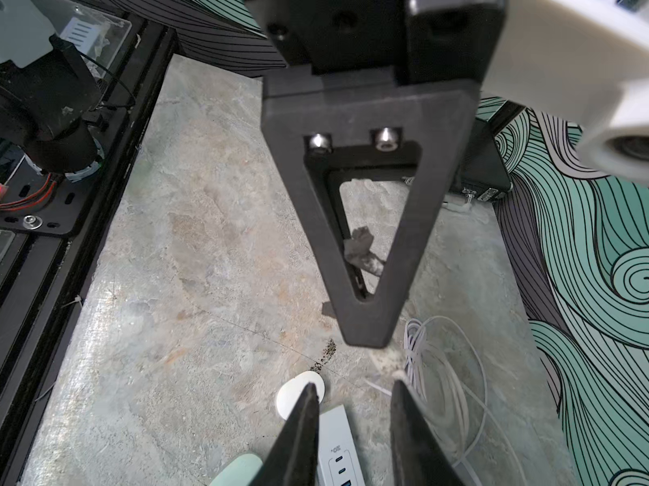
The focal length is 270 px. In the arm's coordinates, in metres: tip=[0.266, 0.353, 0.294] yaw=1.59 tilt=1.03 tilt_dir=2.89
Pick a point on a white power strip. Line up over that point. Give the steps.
White power strip: at (337, 454)
Where the gripper would land: (251, 400)
Error right in the image: about 0.101 m
Error up in the image: about -0.050 m
Image right, in the arm's axes = (cos(yaw), sin(yaw)) = (cos(1.59), sin(1.59)) = (-0.019, 1.000)
Image up, in the arm's axes = (-sin(yaw), cos(yaw)) = (-1.000, -0.019)
Move = error right * image right + error up * image up = 0.101 * (-0.019, 1.000) + (-0.050) * (-1.000, -0.019) = (0.048, 0.102) m
Target = tip + move = (0.266, 0.353) + (0.048, 0.102) = (0.314, 0.455) m
Length of the move = sqrt(0.048^2 + 0.102^2) = 0.113 m
Lined up already (within 0.02 m)? 0.113 >= 0.02, so no
